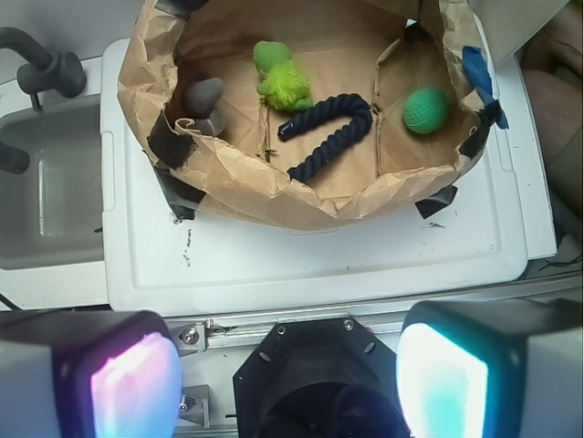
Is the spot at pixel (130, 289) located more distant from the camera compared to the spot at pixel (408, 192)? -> Yes.
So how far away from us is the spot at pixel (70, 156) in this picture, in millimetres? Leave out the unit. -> 351
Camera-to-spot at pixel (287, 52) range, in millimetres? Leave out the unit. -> 265
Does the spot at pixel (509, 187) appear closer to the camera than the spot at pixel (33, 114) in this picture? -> Yes.
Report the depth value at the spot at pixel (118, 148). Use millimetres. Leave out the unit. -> 298
